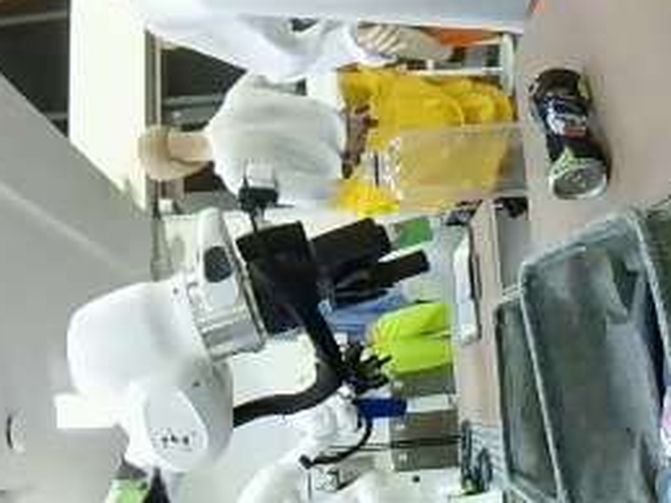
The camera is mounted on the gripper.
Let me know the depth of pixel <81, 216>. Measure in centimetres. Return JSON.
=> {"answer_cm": 470.6}
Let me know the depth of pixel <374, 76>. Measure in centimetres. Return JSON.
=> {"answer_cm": 263.7}
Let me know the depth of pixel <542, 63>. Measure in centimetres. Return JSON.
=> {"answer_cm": 109.8}
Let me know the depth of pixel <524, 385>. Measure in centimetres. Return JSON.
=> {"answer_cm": 106.6}
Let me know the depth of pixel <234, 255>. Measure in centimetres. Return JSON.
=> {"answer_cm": 80.3}
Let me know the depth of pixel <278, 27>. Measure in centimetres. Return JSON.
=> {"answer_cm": 145.7}
